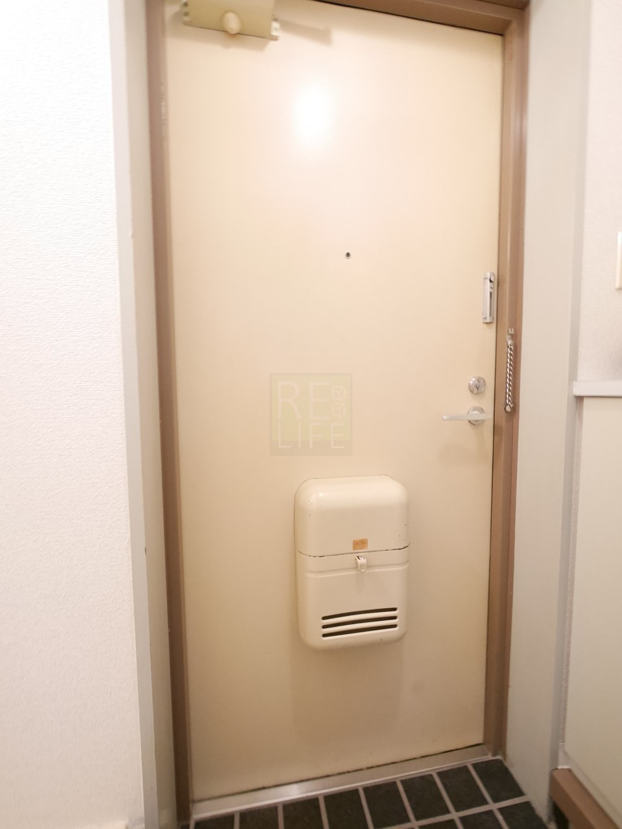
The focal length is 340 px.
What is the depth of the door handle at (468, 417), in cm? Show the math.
Opposite edges: (444, 421), (483, 409)
Actual size ≈ 10.4 cm
Size in pixels = √((483 − 444)² + (421 − 409)²) = 41 px
Depth = focal length × actual size ÷ size in pixels = 340 × 10.4 ÷ 41 = 86.2 cm
